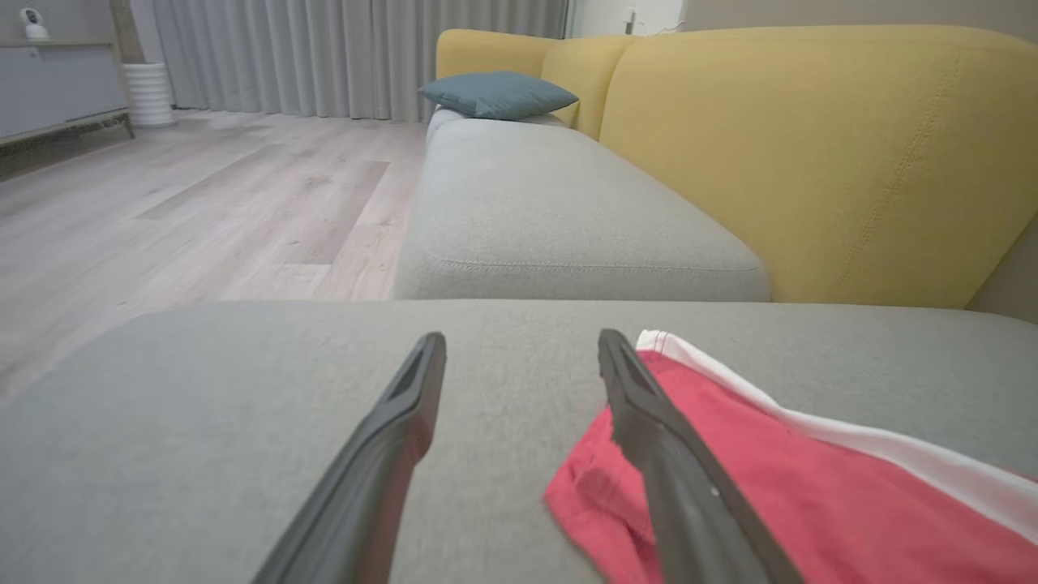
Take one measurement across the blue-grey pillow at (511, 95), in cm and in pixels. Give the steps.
Physical span ≈ 61.5 cm
Edge pixels: (423, 95), (574, 95)
Span in pixels = 574 - 423 = 151 px
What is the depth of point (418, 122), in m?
3.295
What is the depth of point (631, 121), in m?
1.188
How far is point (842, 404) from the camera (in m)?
0.266
